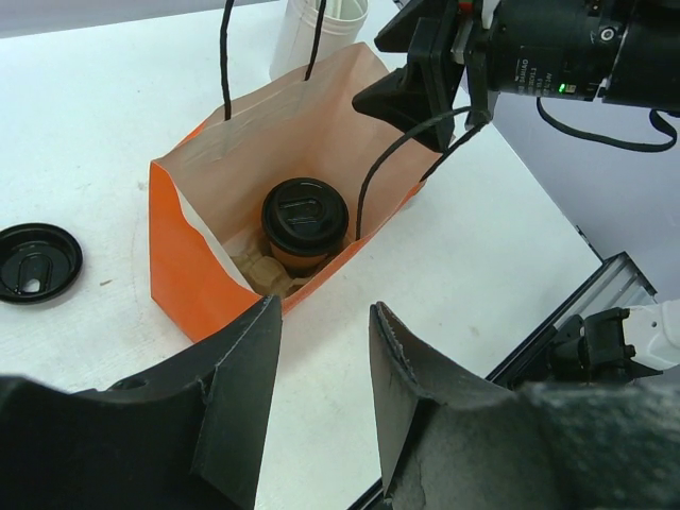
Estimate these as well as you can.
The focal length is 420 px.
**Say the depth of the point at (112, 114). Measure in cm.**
53.1

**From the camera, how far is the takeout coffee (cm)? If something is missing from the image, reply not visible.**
41.4

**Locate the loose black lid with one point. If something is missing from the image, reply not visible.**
(37, 260)

